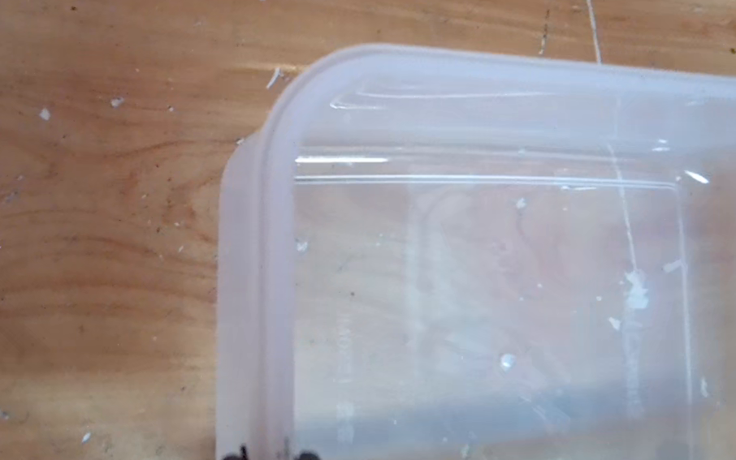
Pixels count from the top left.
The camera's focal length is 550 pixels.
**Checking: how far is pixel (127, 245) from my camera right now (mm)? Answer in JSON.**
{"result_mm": 138}

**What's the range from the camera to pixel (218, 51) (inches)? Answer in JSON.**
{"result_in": 5.9}

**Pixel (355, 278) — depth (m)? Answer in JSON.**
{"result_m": 0.169}

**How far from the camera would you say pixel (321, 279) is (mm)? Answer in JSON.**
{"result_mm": 164}

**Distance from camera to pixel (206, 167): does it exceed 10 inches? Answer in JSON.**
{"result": false}

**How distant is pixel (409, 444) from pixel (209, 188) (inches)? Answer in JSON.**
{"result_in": 3.7}

